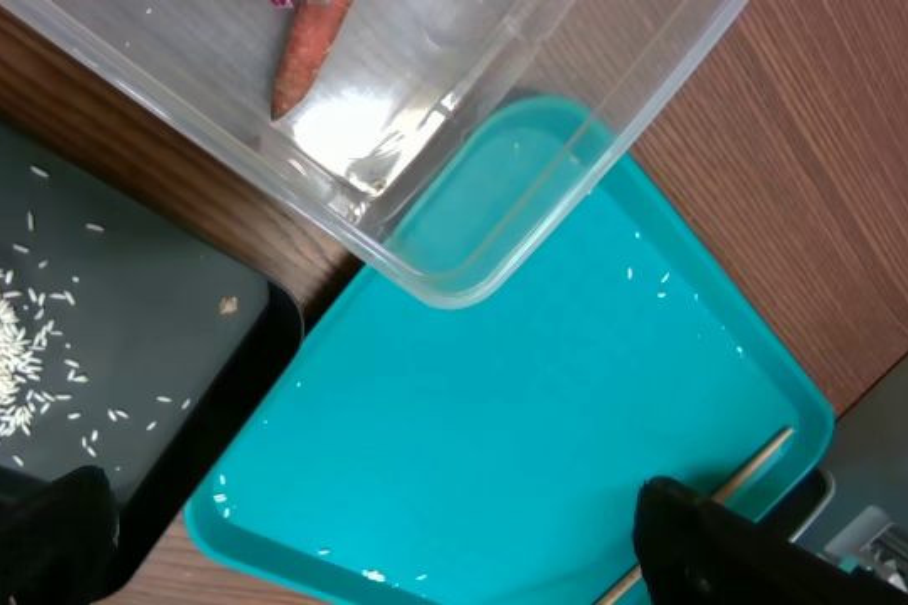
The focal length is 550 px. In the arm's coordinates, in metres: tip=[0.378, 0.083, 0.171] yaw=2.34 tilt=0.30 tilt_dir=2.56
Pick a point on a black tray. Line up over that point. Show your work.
Black tray: at (160, 345)
Where the gripper would land: (264, 235)
Offset right in the picture ≈ -0.052 m
Offset up in the picture ≈ -0.048 m
Picture right, in the arm's axes = (cos(yaw), sin(yaw)) = (cos(2.34), sin(2.34)) = (-0.696, 0.718)
Picture up, in the arm's axes = (-sin(yaw), cos(yaw)) = (-0.718, -0.696)
Move = offset right × picture right + offset up × picture up = -0.052 × (-0.696, 0.718) + (-0.048) × (-0.718, -0.696) = (0.071, -0.004) m
New position = tip + move = (0.378, 0.083) + (0.071, -0.004) = (0.449, 0.079) m
Length of the move = √(0.071² + (-0.004)²) = 0.071 m
Lined up before the move (within 0.02 m)? 0.071 ≥ 0.02, so no
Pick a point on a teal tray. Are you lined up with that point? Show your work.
Teal tray: at (454, 439)
Where the gripper would land: (264, 235)
Offset right in the picture ≈ 0.105 m
Offset up in the picture ≈ -0.133 m
Picture right, in the arm's axes = (cos(yaw), sin(yaw)) = (cos(2.34), sin(2.34)) = (-0.696, 0.718)
Picture up, in the arm's axes = (-sin(yaw), cos(yaw)) = (-0.718, -0.696)
Move = offset right × picture right + offset up × picture up = 0.105 × (-0.696, 0.718) + (-0.133) × (-0.718, -0.696) = (0.022, 0.168) m
New position = tip + move = (0.378, 0.083) + (0.022, 0.168) = (0.400, 0.251) m
Length of the move = √(0.022² + 0.168²) = 0.169 m
Lined up (within 0.02 m)? 0.169 ≥ 0.02, so no
